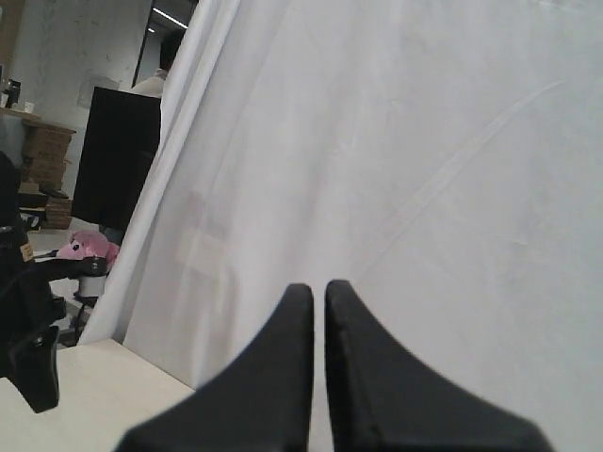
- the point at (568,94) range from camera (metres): 0.674
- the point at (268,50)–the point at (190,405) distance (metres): 0.854
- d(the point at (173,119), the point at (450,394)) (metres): 0.802
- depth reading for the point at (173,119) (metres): 0.809
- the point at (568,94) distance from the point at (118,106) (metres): 0.932
